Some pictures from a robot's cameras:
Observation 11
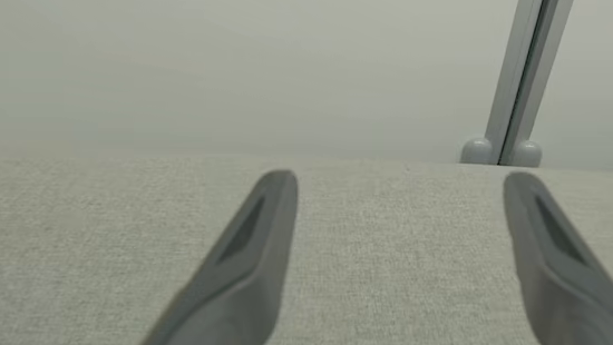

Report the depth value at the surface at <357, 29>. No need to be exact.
620 millimetres
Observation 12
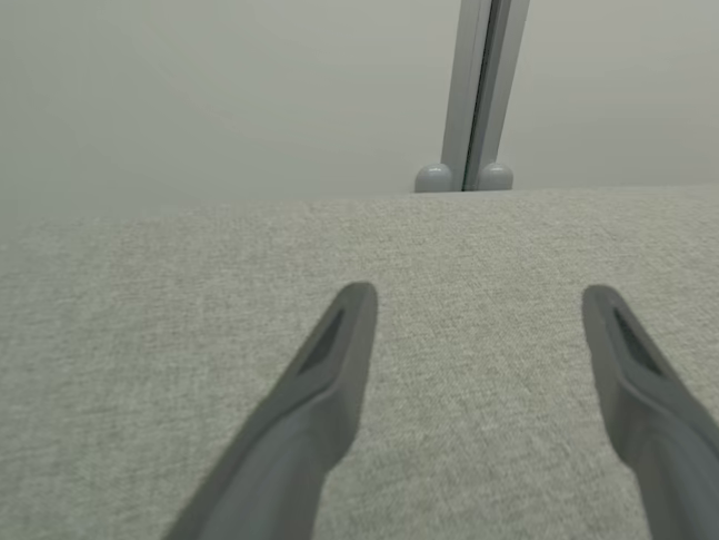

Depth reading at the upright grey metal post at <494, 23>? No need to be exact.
485 millimetres
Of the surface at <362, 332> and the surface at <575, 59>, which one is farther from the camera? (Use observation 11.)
the surface at <575, 59>
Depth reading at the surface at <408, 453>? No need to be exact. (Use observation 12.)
145 millimetres
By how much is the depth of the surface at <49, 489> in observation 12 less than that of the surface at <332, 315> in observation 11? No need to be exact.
112 millimetres
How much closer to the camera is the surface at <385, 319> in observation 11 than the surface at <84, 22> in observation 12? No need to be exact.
188 millimetres
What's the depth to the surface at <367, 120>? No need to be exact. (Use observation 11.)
681 millimetres
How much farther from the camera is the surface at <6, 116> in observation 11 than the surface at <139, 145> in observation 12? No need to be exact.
200 millimetres
